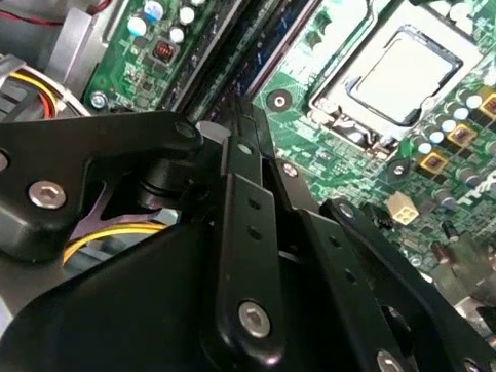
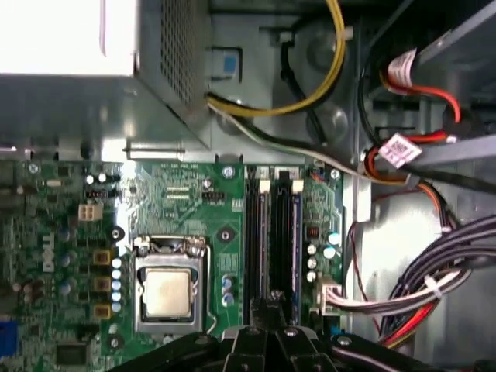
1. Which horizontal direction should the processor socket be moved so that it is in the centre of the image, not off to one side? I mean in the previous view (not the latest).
left
